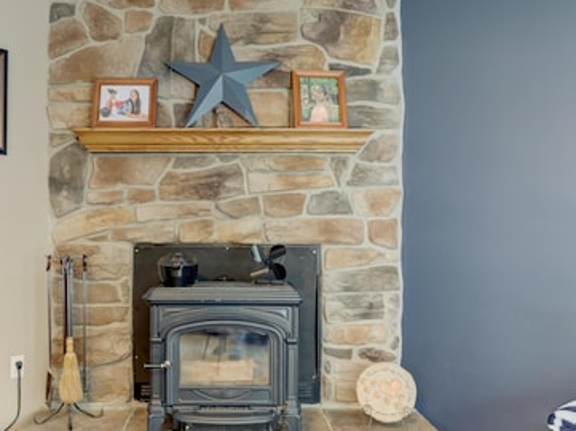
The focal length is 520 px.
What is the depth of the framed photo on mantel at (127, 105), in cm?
285.4
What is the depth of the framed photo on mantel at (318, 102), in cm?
283.6
